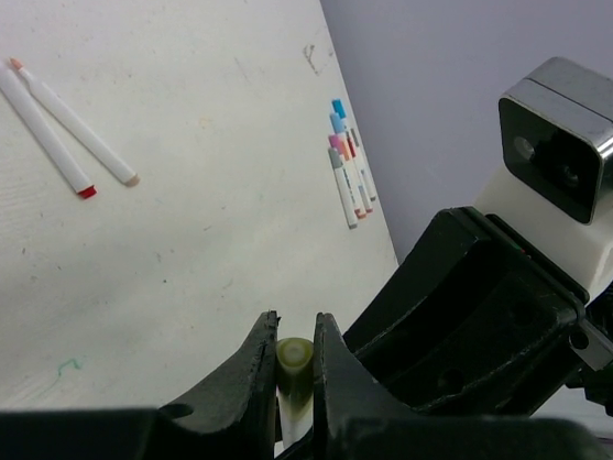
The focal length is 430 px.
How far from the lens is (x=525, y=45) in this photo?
2.015ft

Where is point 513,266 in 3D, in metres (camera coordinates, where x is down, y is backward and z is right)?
(0.013, -0.147, 0.073)

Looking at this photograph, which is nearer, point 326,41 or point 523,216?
point 523,216

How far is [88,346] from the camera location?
30.4cm

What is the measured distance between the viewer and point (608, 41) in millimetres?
566

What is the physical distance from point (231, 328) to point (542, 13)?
0.596 metres

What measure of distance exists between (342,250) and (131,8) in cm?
37.9

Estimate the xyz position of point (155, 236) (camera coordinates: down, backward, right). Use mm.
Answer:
(5, -366, -126)

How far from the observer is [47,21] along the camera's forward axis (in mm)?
326

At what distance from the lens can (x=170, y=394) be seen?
0.349 m

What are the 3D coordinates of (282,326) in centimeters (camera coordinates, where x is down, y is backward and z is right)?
(10.8, -47.7, -2.7)

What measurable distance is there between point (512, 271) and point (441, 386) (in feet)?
0.152

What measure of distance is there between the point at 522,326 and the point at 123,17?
397 mm

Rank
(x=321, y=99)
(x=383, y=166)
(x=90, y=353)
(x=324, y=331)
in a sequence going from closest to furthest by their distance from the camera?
(x=324, y=331) → (x=90, y=353) → (x=321, y=99) → (x=383, y=166)

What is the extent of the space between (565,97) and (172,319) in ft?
1.073

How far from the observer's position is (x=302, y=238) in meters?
0.539

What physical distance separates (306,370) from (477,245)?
0.078 meters

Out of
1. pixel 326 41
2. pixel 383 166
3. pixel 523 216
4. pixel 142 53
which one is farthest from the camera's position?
pixel 383 166

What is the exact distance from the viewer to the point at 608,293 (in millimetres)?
181

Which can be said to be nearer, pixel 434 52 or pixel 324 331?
pixel 324 331

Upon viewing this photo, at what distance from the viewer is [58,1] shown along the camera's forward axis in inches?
13.22

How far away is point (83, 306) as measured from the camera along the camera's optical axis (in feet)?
1.007

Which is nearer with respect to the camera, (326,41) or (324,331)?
(324,331)
